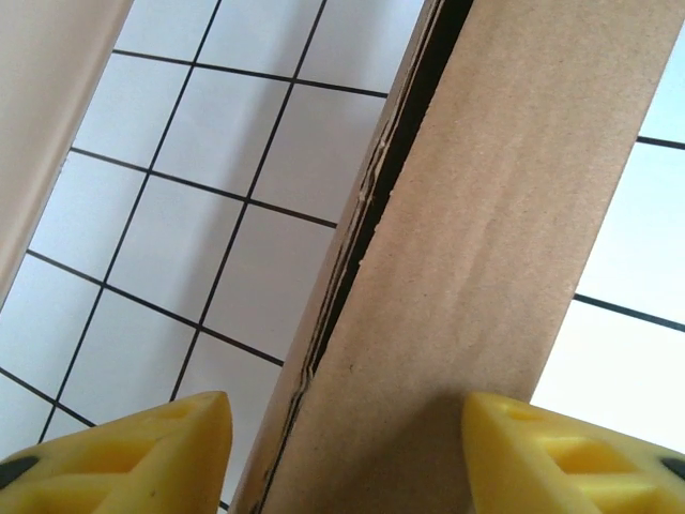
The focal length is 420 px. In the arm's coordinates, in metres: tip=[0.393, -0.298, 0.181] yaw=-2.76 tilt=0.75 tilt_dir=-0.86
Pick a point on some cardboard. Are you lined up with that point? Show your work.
Cardboard: pixel (451, 310)
Going straight down, the gripper lands at: (351, 411)
Gap right in the image ≈ 0.023 m
Gap up in the image ≈ 0.023 m
Image right, in the arm's axes = (cos(yaw), sin(yaw)) = (cos(-2.76), sin(-2.76)) = (-0.928, -0.372)
Image up, in the arm's axes = (-sin(yaw), cos(yaw)) = (0.372, -0.928)
Move = gap right × image right + gap up × image up = 0.023 × (-0.928, -0.372) + 0.023 × (0.372, -0.928) = (-0.013, -0.030) m
New position = tip + move = (0.393, -0.298) + (-0.013, -0.030) = (0.380, -0.328) m
Distance to move = √((-0.013)² + (-0.030)²) = 0.033 m
Lined up (within 0.02 m)? 0.033 ≥ 0.02, so no
